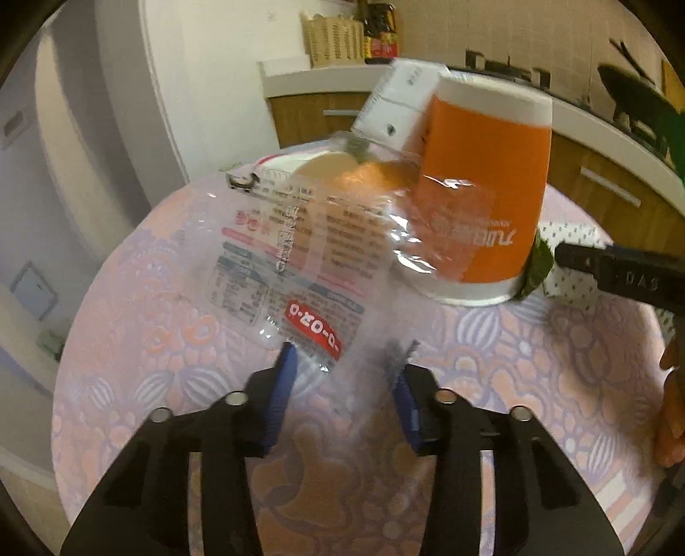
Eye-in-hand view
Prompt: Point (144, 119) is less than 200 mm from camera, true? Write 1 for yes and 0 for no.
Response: 0

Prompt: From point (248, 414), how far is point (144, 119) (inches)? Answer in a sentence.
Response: In the real scene, point (248, 414) and point (144, 119) are separated by 22.1 in, point to point.

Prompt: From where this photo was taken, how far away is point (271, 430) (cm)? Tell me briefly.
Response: Point (271, 430) appears at a camera distance of 7.3 cm.

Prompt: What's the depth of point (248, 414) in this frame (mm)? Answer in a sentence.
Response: In this image, the depth of point (248, 414) is roughly 72 mm.

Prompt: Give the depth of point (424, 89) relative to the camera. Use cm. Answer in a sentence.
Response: In this image, the depth of point (424, 89) is roughly 9.6 cm.

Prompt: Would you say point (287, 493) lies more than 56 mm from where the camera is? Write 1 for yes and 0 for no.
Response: 1

